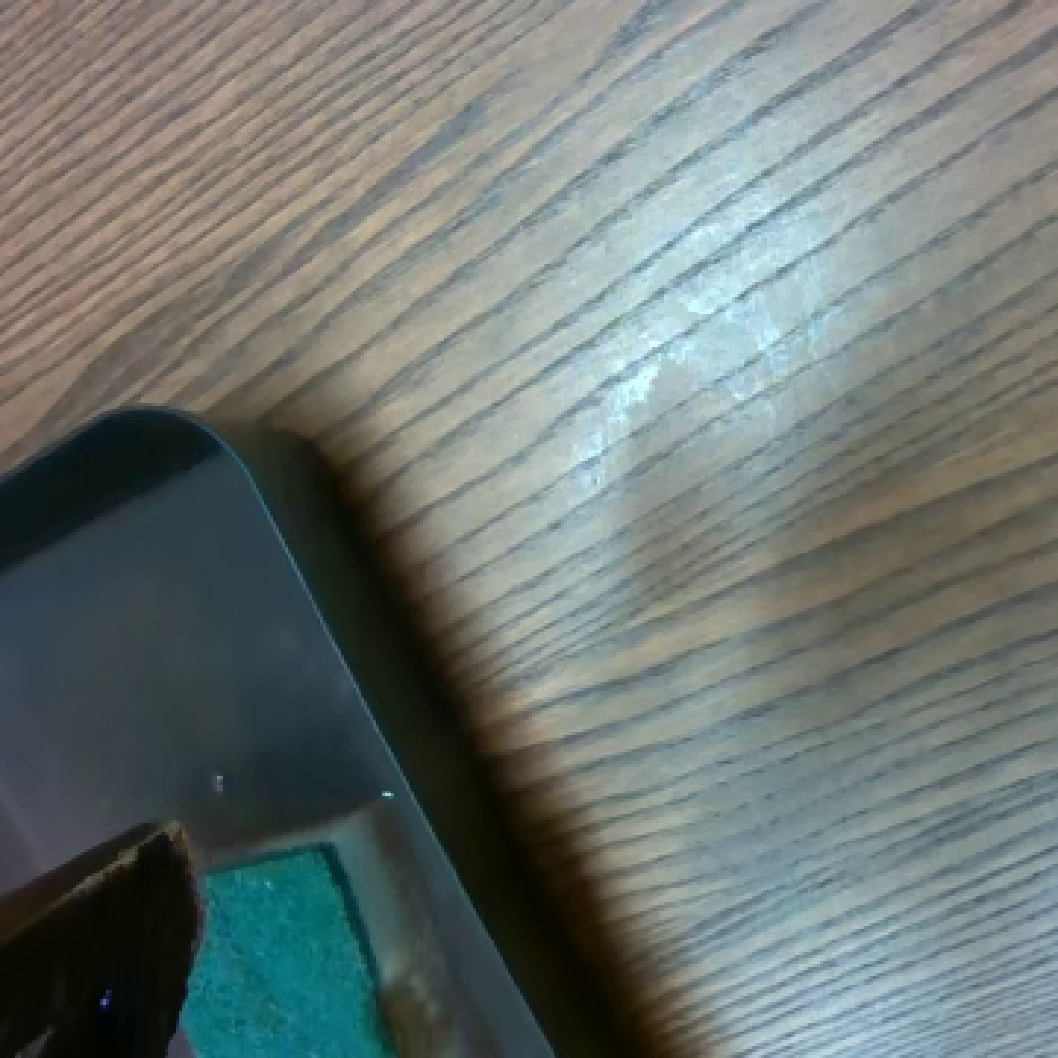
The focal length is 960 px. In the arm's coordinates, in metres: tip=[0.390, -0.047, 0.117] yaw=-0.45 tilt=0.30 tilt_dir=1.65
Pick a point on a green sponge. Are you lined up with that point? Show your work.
Green sponge: pixel (283, 983)
Where the gripper would land: (736, 588)
Error right in the image ≈ -0.102 m
Error up in the image ≈ -0.093 m
Image right, in the arm's axes = (cos(yaw), sin(yaw)) = (cos(-0.45), sin(-0.45)) = (0.900, -0.435)
Image up, in the arm's axes = (-sin(yaw), cos(yaw)) = (0.435, 0.900)
Move = error right × image right + error up × image up = -0.102 × (0.900, -0.435) + (-0.093) × (0.435, 0.900) = (-0.132, -0.039) m
New position = tip + move = (0.390, -0.047) + (-0.132, -0.039) = (0.258, -0.086) m
Distance to move = √((-0.132)² + (-0.039)²) = 0.138 m
Lined up (within 0.02 m)? 0.138 ≥ 0.02, so no
